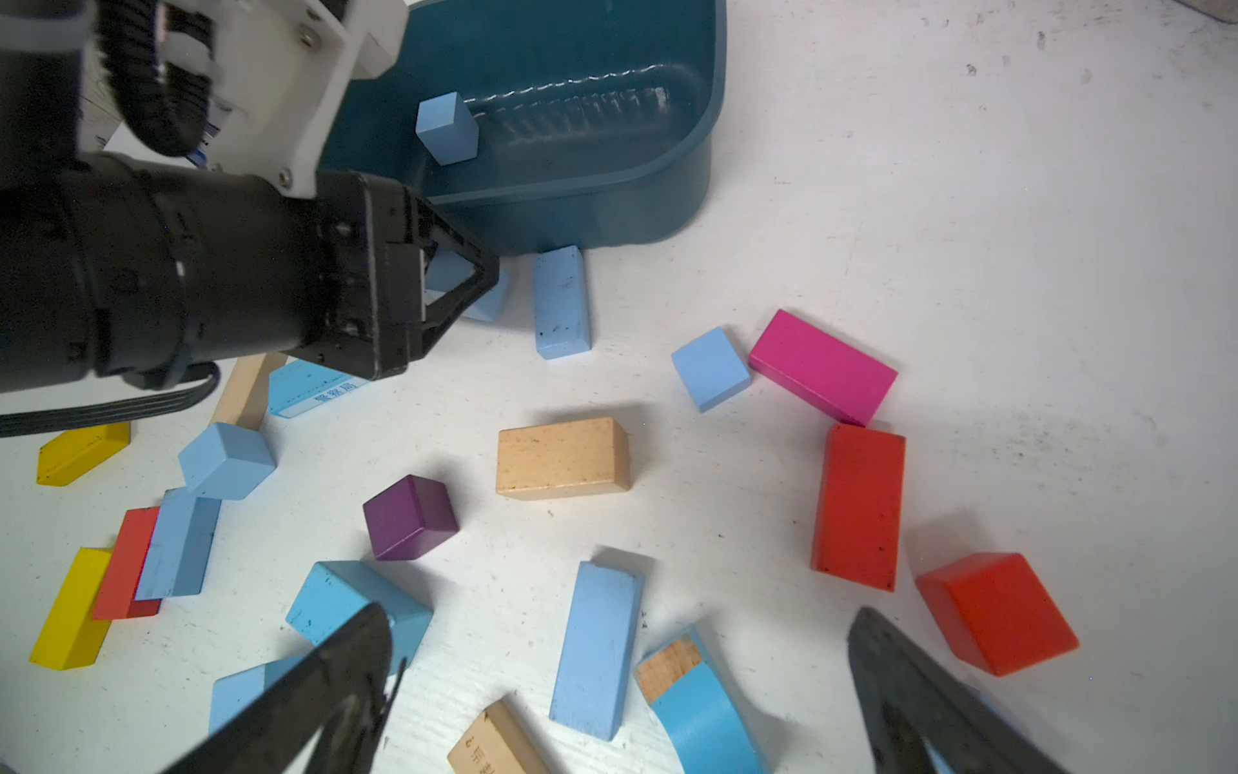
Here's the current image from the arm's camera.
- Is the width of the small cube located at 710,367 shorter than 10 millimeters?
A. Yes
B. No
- B
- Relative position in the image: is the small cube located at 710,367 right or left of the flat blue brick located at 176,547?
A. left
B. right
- B
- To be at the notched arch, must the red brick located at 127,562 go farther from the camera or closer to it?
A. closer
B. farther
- A
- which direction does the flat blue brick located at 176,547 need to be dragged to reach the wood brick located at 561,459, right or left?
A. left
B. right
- B
